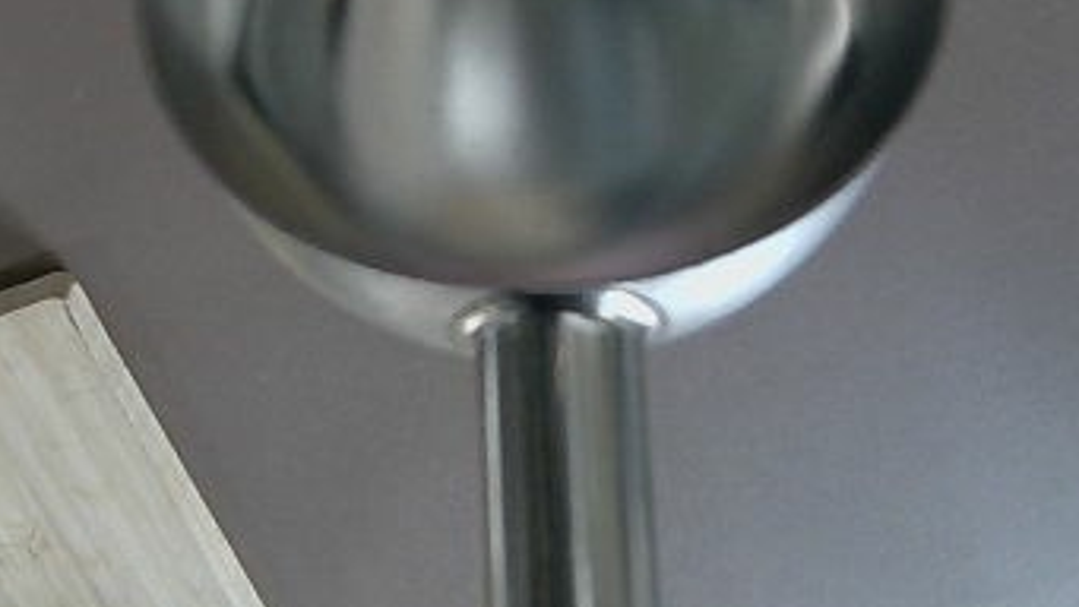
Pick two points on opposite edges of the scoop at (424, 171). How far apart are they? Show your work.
True size ≈ 6.5 cm
Edges: (167, 101), (786, 270)
Size in pixels = √((786 - 167)² + (270 - 101)²) = 642 px
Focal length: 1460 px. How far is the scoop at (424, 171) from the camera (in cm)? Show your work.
Distance = focal length · true size / size in pixels = 1460 · 6.5 / 642 = 14.8 cm
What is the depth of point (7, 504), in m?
0.42
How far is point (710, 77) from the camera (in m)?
0.14
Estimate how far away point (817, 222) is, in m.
0.14
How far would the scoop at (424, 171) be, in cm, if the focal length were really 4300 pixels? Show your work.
Distance = focal length · true size / size in pixels = 4300 · 6.5 / 642 = 43.5 cm
